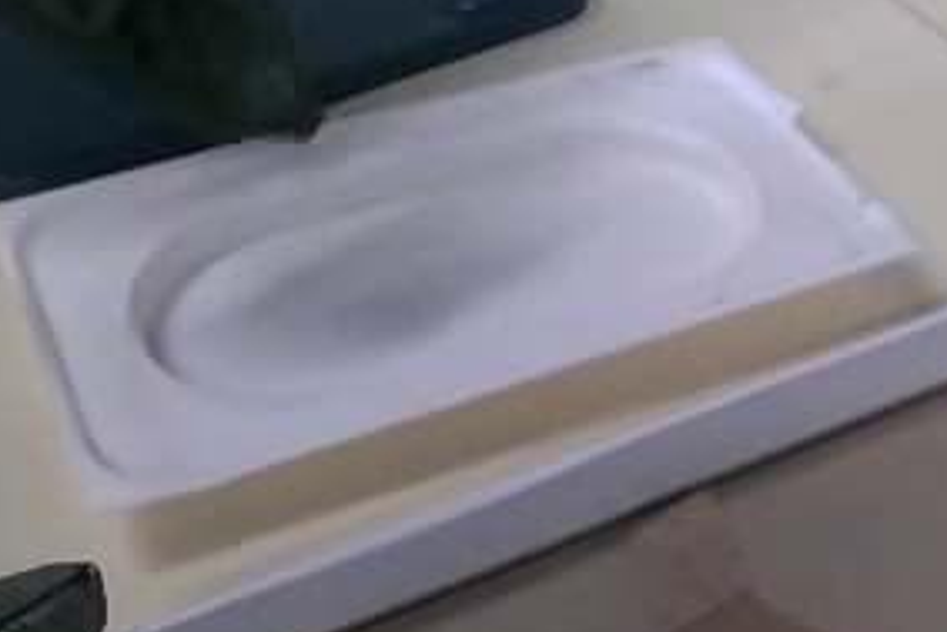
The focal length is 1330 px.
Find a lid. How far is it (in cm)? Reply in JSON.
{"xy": [242, 309], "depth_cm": 26.8}
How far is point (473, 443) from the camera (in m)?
0.247
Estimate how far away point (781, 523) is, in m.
0.233
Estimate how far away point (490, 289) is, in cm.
27.2
